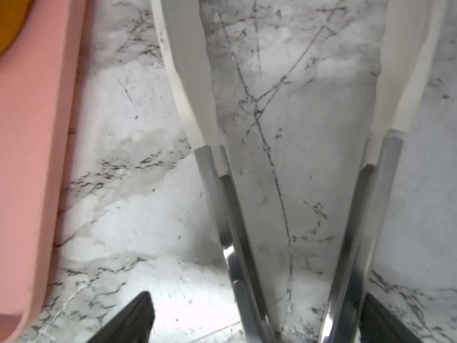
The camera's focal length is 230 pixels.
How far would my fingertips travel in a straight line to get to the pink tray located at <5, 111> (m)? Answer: 0.156 m.
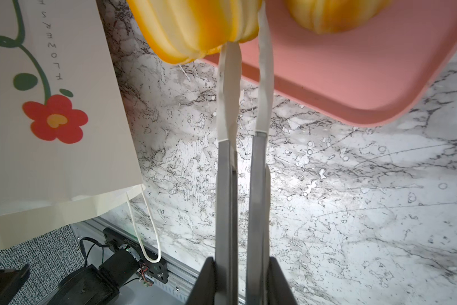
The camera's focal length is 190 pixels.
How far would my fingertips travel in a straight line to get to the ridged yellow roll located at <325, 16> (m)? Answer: 0.147 m.
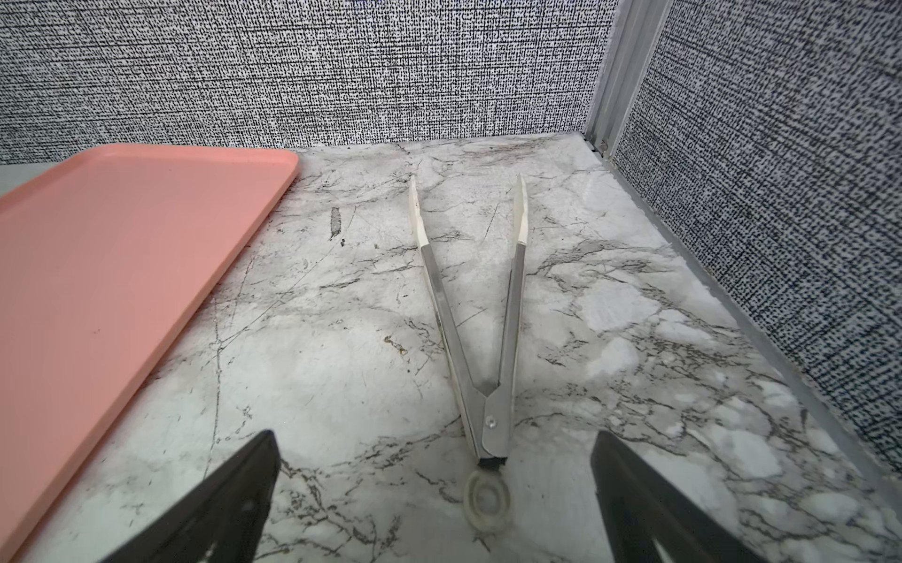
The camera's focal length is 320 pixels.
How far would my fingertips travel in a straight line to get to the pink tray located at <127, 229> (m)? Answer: 0.351 m.
